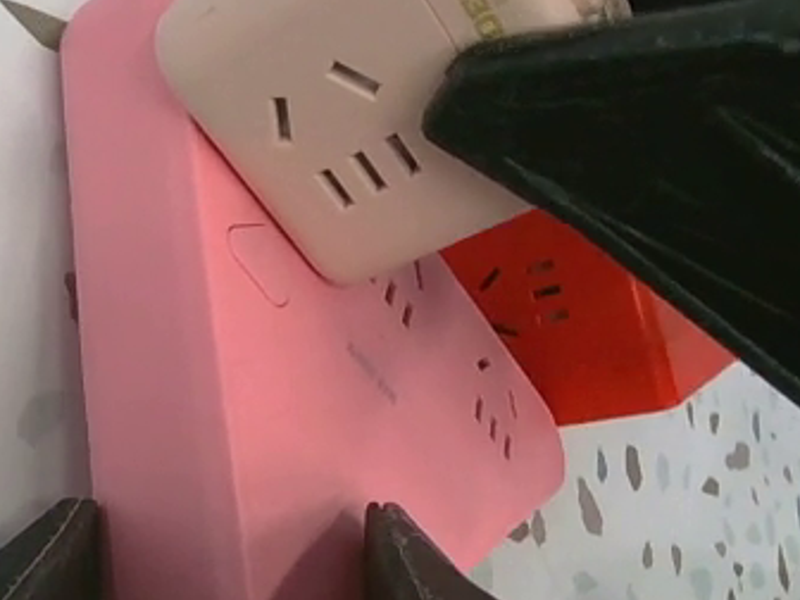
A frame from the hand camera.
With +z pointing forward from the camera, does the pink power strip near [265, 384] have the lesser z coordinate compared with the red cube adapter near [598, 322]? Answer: yes
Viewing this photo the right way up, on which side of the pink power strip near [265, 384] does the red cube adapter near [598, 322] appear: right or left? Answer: right
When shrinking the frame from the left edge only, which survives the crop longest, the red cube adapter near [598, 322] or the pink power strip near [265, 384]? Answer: the red cube adapter
